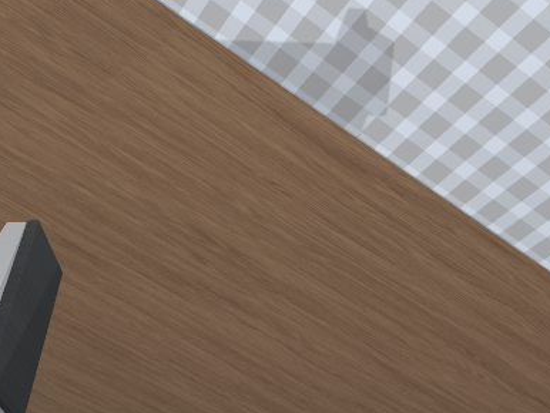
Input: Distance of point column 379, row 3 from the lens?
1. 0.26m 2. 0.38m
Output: 1. 0.26m
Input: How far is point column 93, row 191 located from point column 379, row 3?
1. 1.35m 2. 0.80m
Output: 1. 1.35m
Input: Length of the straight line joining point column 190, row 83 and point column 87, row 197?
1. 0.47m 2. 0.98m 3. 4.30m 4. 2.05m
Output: 1. 0.47m
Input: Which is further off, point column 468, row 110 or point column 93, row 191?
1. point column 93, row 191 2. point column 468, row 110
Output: 1. point column 93, row 191
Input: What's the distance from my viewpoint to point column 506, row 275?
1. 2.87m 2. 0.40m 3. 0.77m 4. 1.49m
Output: 4. 1.49m
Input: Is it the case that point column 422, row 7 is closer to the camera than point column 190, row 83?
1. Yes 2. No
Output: 1. Yes
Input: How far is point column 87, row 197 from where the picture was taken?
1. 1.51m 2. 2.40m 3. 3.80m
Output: 1. 1.51m
